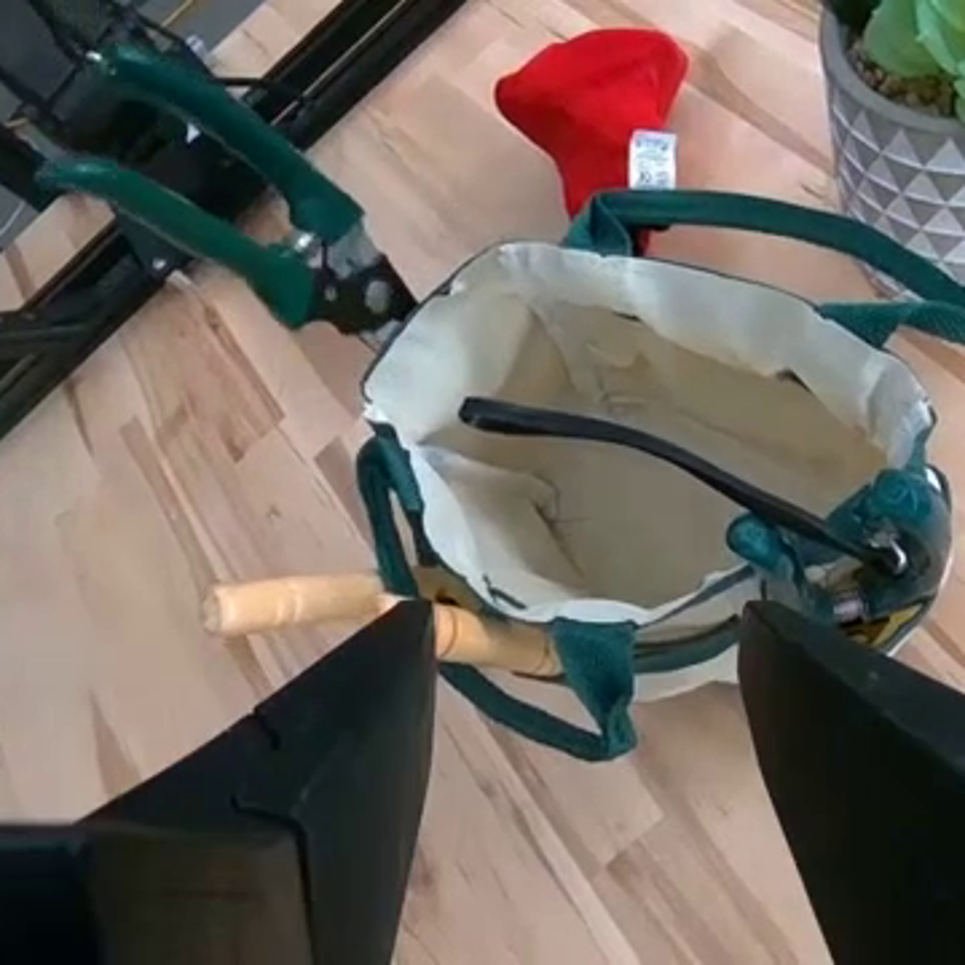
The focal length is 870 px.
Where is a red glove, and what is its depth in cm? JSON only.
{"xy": [591, 95], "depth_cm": 44.6}
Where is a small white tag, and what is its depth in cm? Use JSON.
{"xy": [650, 143], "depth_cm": 41.8}
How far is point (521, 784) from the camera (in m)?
0.40
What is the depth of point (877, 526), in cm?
20.0
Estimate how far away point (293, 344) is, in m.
0.56
